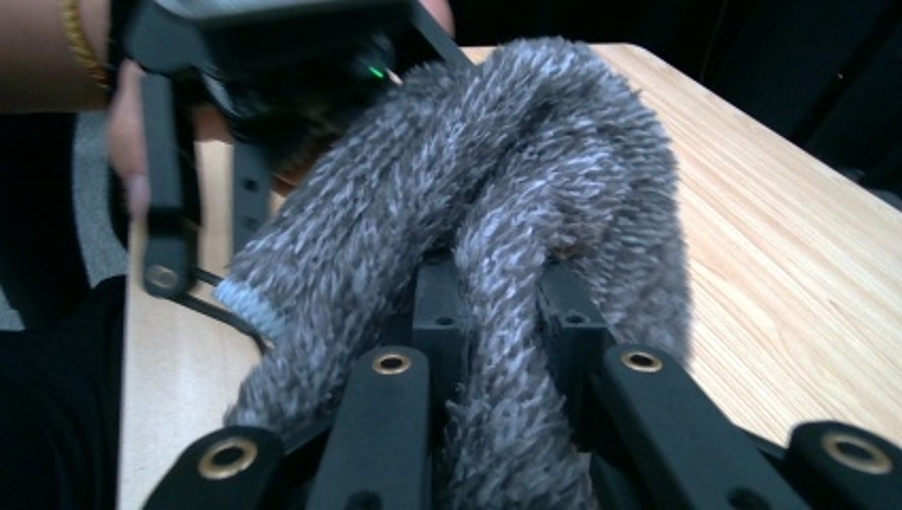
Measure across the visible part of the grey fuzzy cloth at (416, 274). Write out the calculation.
Physical size ≈ 10.9 cm
Endpoints: (230, 274), (686, 274)
Apparent size = 686 − 230 = 456 px
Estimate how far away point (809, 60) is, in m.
1.257
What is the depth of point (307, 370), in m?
0.084
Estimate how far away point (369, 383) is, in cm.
6.5
